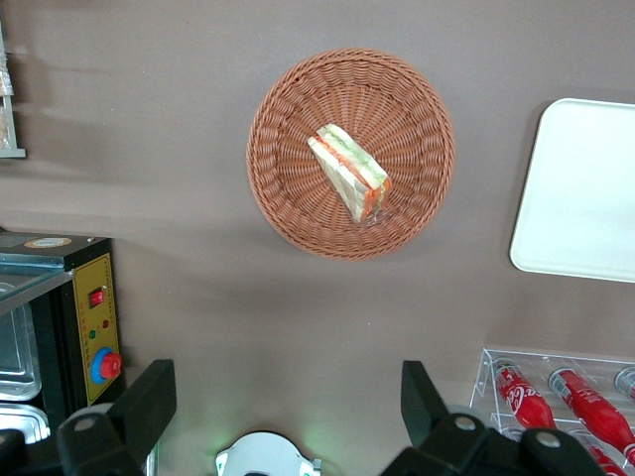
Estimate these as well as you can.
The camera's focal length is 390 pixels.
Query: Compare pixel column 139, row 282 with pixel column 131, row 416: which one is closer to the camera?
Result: Pixel column 131, row 416
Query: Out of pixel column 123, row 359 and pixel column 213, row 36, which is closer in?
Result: Pixel column 213, row 36
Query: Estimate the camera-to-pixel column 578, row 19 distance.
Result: 53.1cm
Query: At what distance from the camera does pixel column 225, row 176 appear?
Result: 60.9cm
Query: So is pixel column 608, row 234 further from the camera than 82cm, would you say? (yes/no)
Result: No
